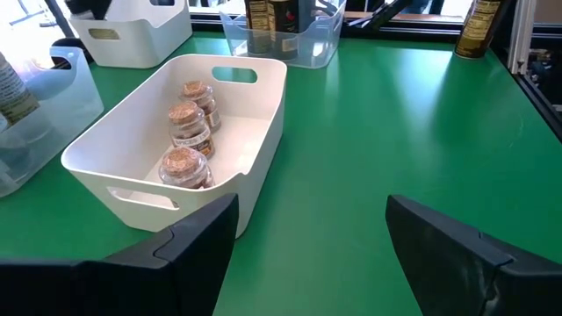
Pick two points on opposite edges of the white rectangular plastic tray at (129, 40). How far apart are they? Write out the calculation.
Actual size ≈ 19.4 cm
Edges: (78, 34), (191, 34)
Size in the image = 191 - 78 = 113 px
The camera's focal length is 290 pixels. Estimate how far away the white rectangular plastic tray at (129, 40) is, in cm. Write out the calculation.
Distance = focal length × actual size / size in the image = 290 × 19.4 / 113 = 49.8 cm
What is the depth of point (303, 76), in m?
0.45
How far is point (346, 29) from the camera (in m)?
0.55
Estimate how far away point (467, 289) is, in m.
0.07
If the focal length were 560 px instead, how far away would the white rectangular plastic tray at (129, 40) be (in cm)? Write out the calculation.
Distance = focal length × actual size / size in the image = 560 × 19.4 / 113 = 96.1 cm
